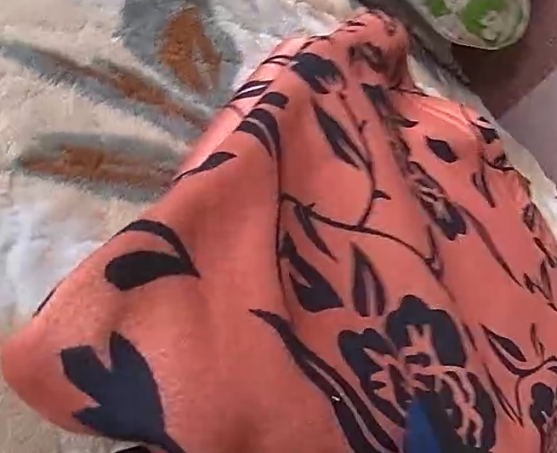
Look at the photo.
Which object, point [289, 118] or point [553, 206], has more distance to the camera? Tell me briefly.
Probably point [553, 206].
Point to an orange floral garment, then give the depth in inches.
[363, 298], 5.9 inches
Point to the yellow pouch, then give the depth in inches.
I don't see a yellow pouch.
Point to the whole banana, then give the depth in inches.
I can't answer that: there isn't a whole banana in the photo.
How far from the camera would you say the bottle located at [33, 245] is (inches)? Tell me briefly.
There isn't a bottle in this view.
